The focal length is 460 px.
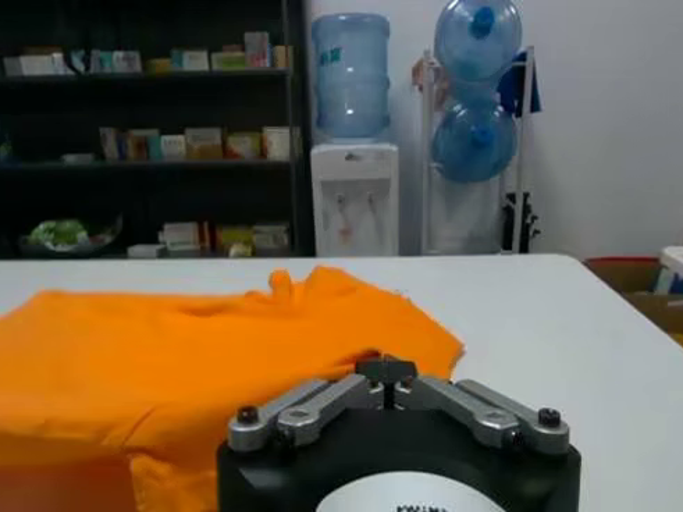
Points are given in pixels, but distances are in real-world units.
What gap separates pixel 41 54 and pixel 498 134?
1.655 metres

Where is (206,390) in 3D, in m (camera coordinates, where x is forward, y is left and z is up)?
(0.413, 0.121, -0.120)

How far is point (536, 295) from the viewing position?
57.5 centimetres

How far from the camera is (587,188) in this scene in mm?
1896

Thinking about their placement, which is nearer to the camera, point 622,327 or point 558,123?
point 622,327

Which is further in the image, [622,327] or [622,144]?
[622,144]

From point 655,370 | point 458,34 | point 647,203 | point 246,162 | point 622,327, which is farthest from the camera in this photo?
point 647,203

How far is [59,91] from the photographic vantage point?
192.9 cm

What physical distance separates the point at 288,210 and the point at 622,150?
1.428 meters

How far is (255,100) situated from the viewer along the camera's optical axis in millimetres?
1892

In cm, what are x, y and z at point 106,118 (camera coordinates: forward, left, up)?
(195.9, 99.1, 57.8)

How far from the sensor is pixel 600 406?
366mm

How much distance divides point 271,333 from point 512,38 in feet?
4.229

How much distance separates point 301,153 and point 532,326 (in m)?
1.451

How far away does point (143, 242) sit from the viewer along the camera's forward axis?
2082 mm

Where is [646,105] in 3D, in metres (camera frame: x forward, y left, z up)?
(1.775, -1.232, 0.610)

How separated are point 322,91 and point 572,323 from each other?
1.309 meters

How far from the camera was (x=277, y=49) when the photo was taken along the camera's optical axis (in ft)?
5.728

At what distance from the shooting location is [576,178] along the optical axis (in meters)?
1.885

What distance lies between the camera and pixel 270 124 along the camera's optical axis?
1916 mm

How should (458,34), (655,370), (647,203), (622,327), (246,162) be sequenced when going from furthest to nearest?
(647,203) → (246,162) → (458,34) → (622,327) → (655,370)

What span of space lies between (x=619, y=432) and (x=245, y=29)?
6.131 ft

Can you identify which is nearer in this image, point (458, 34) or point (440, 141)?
point (458, 34)
